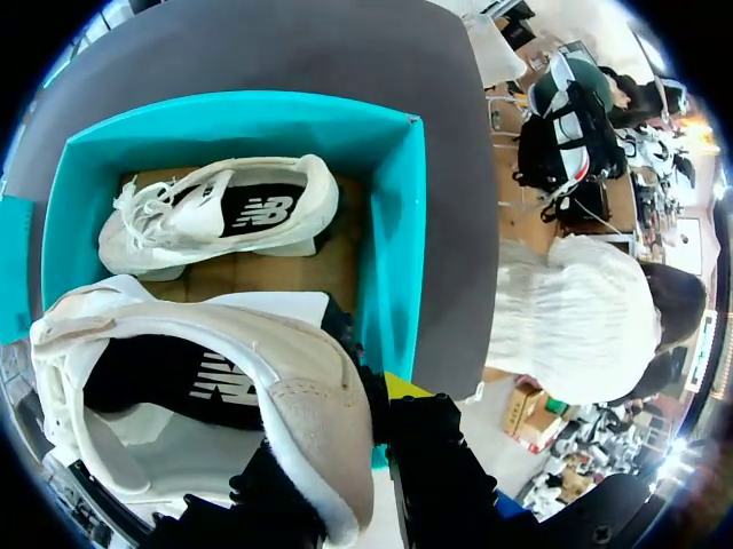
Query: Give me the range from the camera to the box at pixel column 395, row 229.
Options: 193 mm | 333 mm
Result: 193 mm
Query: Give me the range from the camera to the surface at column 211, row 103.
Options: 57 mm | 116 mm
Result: 116 mm
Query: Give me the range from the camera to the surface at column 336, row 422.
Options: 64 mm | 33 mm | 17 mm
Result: 64 mm
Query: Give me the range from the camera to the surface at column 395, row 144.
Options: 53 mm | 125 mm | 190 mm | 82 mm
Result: 190 mm
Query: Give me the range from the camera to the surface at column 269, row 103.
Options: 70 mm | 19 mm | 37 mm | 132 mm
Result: 132 mm
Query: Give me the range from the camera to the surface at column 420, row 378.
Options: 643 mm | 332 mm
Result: 332 mm
